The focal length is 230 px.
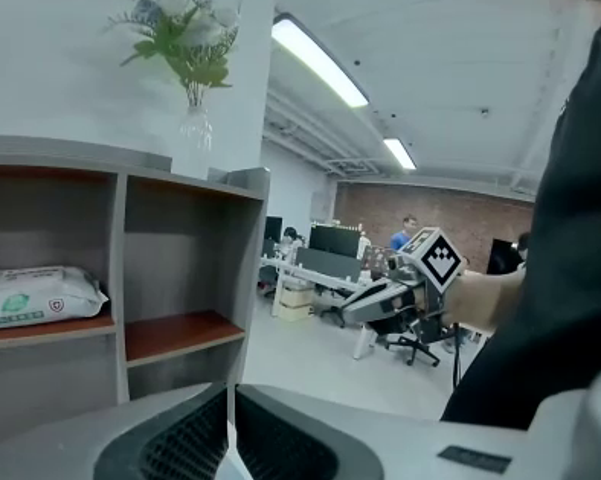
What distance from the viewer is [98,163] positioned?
0.198 m

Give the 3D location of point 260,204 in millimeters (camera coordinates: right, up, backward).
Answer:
(-74, 67, -434)

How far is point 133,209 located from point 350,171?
5800 mm

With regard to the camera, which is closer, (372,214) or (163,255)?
(163,255)

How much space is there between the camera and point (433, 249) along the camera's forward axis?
0.328 metres

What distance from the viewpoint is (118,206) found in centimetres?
22.5

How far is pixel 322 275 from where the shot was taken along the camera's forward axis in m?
2.658

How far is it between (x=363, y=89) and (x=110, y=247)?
316.3 cm

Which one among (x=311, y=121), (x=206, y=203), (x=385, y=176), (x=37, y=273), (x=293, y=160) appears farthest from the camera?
(x=385, y=176)

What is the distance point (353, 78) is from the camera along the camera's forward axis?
187.3 centimetres

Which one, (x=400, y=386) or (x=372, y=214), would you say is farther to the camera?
(x=372, y=214)

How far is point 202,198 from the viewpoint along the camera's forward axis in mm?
453

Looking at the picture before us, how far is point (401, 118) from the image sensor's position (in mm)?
3149

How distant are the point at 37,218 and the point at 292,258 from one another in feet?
9.210

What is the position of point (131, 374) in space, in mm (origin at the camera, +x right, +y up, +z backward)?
(-351, -291, -354)

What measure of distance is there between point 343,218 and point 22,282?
588.8 cm

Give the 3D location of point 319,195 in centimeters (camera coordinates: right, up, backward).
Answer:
(44.7, 100.8, -543.9)

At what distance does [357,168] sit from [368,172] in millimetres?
342

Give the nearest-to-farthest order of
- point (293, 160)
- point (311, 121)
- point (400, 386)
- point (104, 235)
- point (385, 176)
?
point (104, 235) < point (400, 386) < point (311, 121) < point (293, 160) < point (385, 176)

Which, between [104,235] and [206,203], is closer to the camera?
[104,235]

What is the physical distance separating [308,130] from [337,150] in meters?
0.993

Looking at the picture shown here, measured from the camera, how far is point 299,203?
16.092 ft

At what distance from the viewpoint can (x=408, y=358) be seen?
2525mm
